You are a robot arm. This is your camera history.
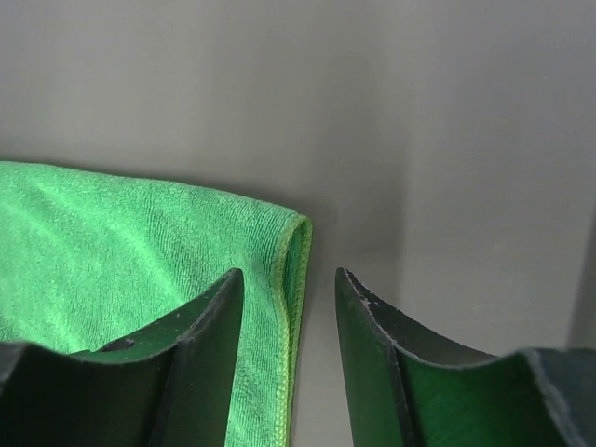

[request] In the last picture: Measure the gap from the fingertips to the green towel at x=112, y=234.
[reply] About 10.1 cm.
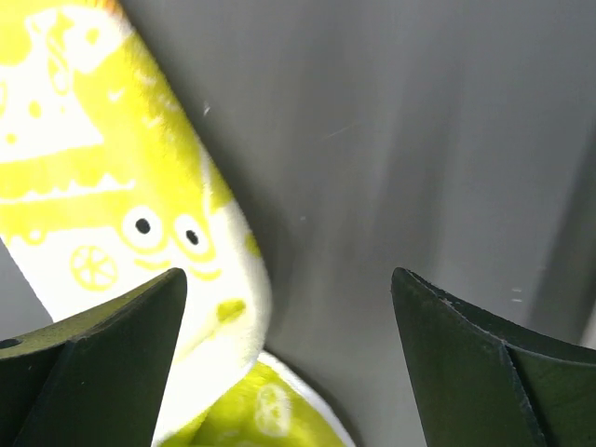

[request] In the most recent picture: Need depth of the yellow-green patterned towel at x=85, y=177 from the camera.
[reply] About 20.8 cm.
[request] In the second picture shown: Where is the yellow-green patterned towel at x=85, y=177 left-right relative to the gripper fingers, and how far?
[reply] 11.8 cm to the left.
